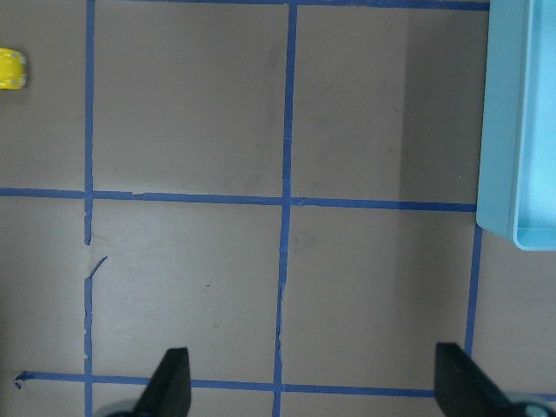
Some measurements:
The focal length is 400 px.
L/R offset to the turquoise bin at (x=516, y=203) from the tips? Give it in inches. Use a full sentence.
The lateral move that lines the hand up with the turquoise bin is 8.7 inches to the right.
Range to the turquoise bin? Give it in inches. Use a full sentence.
The picture puts the turquoise bin at a depth of 15.6 inches.
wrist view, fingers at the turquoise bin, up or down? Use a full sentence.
For pointing at the turquoise bin, the required shift in the wrist image is up.
